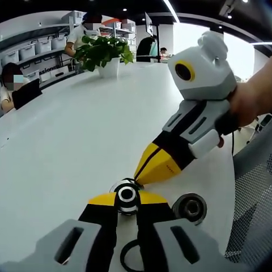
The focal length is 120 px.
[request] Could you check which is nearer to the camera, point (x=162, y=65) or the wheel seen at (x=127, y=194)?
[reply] The wheel seen at (x=127, y=194)
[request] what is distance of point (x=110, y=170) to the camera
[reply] ~17.1 cm
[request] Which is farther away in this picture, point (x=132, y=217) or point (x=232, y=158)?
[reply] Point (x=232, y=158)
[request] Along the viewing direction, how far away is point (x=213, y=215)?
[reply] ~10.6 cm
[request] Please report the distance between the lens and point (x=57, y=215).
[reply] ~10.8 cm
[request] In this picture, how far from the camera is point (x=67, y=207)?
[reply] ~12.0 cm
